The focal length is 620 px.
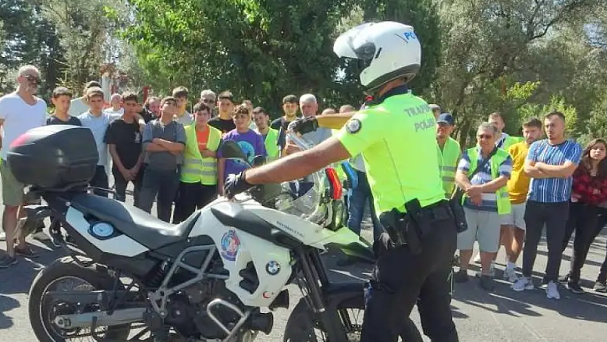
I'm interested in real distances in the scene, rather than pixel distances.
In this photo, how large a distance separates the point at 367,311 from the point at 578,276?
181 inches

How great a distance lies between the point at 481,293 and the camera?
250 inches

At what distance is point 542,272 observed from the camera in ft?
24.8

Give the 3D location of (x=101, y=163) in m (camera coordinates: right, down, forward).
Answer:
(-2.31, -0.08, 6.99)

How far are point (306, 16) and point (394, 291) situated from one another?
14.2 metres

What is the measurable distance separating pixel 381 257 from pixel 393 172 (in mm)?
418

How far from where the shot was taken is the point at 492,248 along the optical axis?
21.8 feet

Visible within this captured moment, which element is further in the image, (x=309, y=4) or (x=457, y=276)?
(x=309, y=4)

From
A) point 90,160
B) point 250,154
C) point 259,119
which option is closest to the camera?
point 90,160

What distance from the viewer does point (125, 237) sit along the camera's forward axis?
11.8 ft

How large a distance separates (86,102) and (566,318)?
5.70 meters

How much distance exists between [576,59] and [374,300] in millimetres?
21604

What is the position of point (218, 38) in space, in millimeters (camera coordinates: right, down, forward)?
(-2249, -3497, 16485)

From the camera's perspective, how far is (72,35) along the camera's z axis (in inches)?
1370

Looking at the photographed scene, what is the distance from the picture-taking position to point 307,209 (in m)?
3.28

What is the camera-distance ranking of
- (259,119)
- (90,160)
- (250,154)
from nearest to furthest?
(90,160)
(250,154)
(259,119)

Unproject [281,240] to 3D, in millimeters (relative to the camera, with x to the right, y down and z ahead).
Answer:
(-116, 363, 3208)

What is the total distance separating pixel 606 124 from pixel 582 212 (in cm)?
2720

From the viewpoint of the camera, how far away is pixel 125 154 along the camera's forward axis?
23.4ft

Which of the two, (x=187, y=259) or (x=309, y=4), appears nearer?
(x=187, y=259)

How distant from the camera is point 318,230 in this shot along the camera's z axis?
3205 mm

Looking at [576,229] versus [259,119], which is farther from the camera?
[259,119]

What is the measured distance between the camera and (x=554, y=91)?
22.6 metres
